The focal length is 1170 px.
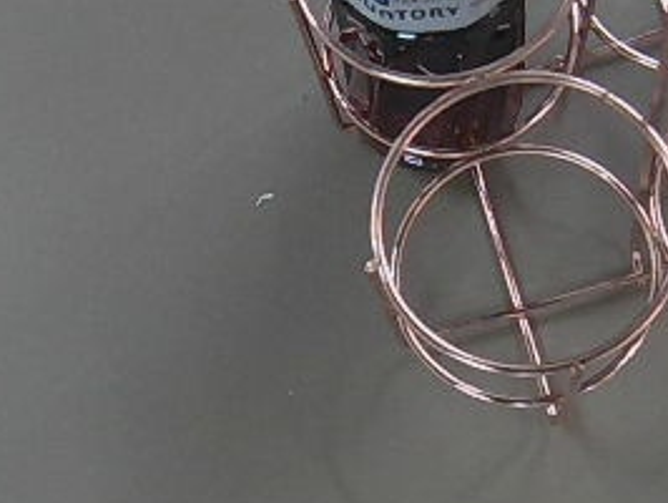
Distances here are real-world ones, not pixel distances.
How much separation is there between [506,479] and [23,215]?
21.5 centimetres

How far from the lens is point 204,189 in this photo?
462 millimetres

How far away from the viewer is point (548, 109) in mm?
443

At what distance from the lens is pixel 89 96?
48.0 cm

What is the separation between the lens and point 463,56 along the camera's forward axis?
358 mm

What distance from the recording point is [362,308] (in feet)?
1.442

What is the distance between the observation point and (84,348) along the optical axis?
45.1cm

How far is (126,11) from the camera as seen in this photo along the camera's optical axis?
0.488 m

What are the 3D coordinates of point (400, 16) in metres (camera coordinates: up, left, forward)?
(0.065, -0.019, 0.336)

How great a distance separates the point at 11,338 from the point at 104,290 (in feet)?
0.133

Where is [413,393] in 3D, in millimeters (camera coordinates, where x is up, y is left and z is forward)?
(-52, -29, 428)

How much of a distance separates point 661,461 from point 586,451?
0.027 m

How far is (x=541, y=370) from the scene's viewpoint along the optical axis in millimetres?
414

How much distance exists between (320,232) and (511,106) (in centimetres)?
8.6

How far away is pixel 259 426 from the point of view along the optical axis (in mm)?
433

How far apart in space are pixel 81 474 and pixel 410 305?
5.48 inches

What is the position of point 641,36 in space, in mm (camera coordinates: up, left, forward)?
(81, -117, 451)
